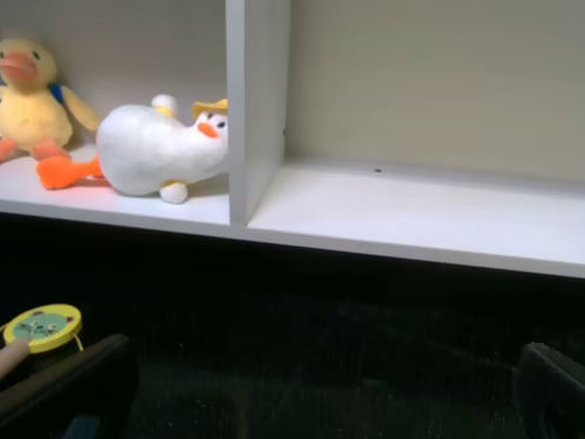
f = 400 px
Q1. Can you tell me the distance from the gripper's fingers to the yellow plush duck? Tell me briefly.
A1. roughly 17 inches

Q2. Tell me the along-axis distance from the gripper's tips to the wooden rattle drum. Tell me briefly.
A2. 5 inches.

Q3. Figure out whether the wooden rattle drum lies left or right of the hand. Tell me briefly.
A3. left

